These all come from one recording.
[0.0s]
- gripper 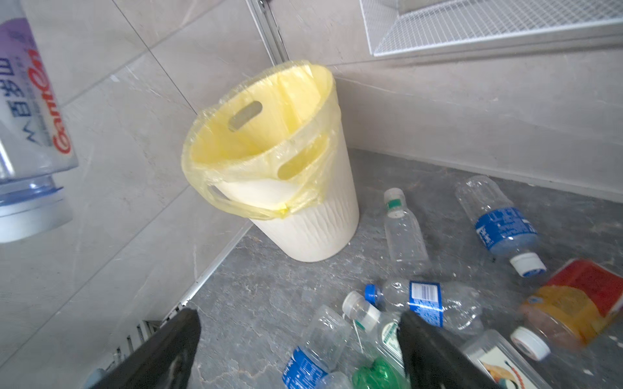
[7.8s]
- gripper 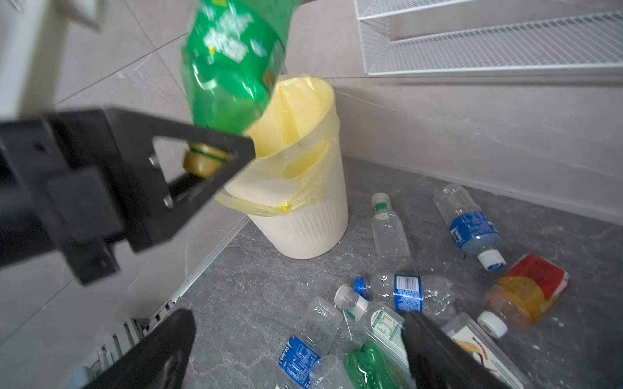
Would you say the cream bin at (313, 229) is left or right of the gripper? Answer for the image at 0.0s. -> Right.
